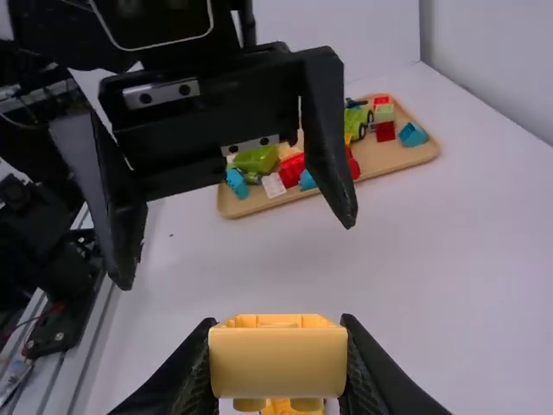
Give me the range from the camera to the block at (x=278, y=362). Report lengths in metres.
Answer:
0.078
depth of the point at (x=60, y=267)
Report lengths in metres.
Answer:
0.430
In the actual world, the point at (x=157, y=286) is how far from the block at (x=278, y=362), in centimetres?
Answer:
46.2
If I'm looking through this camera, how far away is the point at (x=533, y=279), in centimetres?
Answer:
35.1
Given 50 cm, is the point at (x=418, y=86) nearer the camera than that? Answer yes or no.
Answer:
no
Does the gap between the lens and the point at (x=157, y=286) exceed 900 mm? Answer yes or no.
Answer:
no
